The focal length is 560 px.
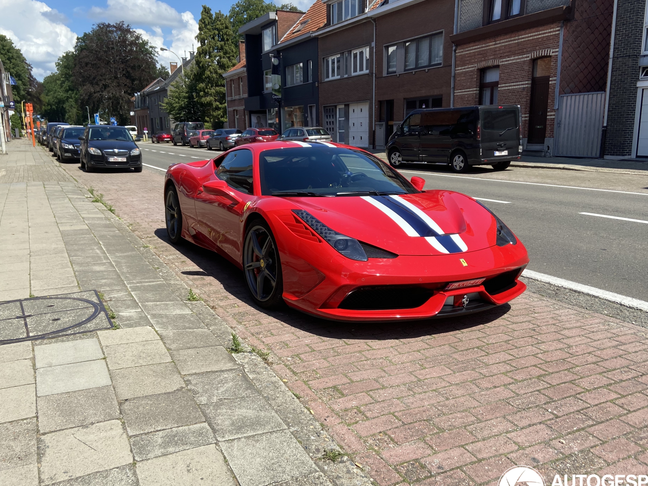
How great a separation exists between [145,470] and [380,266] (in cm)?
200

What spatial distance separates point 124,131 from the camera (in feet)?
67.9

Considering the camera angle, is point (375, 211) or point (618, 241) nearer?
point (375, 211)

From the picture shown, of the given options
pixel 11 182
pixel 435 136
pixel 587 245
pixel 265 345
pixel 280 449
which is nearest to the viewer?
pixel 280 449

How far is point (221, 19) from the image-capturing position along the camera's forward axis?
5985 cm

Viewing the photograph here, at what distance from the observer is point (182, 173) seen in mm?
6865

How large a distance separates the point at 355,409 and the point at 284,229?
1.68 meters

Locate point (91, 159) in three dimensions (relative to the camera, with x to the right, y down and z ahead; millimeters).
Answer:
(-7879, -2825, 18993)

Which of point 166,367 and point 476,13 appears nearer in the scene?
point 166,367

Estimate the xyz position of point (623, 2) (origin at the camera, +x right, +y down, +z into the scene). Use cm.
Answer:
(1008, -811, 1900)

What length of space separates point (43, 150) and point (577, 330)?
39.2 metres

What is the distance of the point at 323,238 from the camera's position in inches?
155

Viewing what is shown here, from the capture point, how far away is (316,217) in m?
4.12

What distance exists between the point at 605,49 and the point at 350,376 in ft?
71.6

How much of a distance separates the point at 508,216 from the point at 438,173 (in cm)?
825

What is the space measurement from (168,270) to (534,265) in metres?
3.86

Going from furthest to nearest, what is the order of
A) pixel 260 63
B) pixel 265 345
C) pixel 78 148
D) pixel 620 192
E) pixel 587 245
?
1. pixel 260 63
2. pixel 78 148
3. pixel 620 192
4. pixel 587 245
5. pixel 265 345

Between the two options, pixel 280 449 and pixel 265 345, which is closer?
pixel 280 449

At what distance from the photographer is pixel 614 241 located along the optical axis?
7074 millimetres

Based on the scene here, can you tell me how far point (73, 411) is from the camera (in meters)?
2.71

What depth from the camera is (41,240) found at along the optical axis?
6796 millimetres

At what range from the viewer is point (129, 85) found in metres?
73.7

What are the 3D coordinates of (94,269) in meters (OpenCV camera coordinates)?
(-2.24, 0.26, 5.45)
